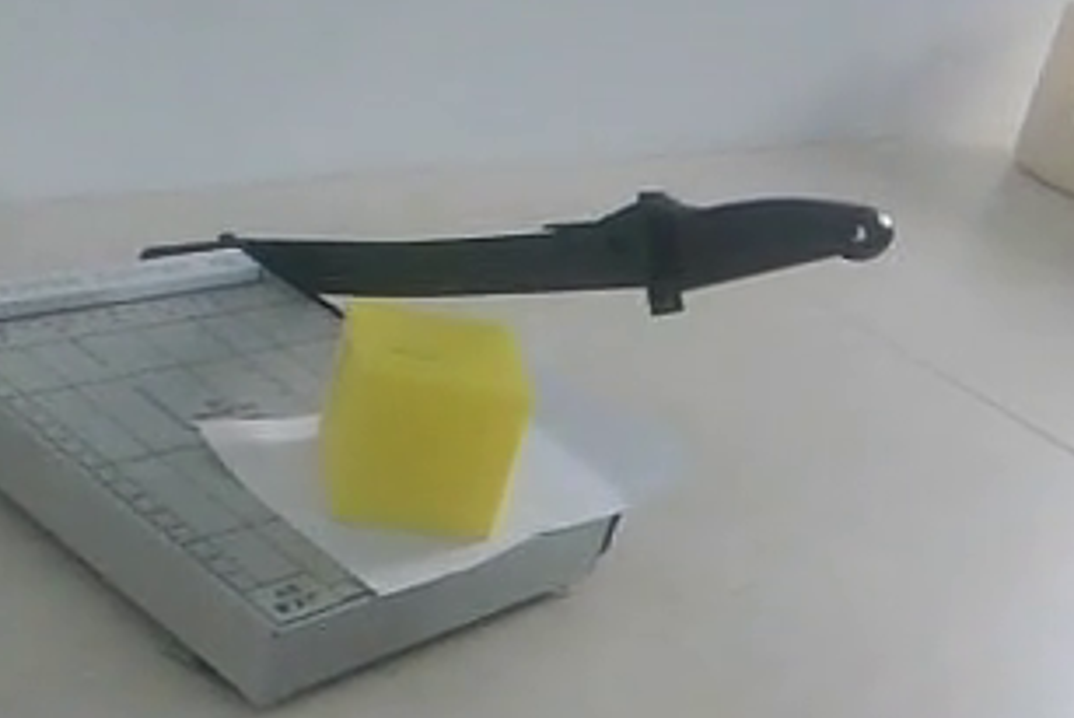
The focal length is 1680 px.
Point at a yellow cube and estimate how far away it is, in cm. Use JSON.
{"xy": [428, 408], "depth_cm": 59.3}
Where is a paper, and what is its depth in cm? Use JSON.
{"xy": [561, 492], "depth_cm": 67.5}
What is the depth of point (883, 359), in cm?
100.9
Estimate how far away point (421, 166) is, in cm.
102.7
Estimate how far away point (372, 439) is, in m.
0.596
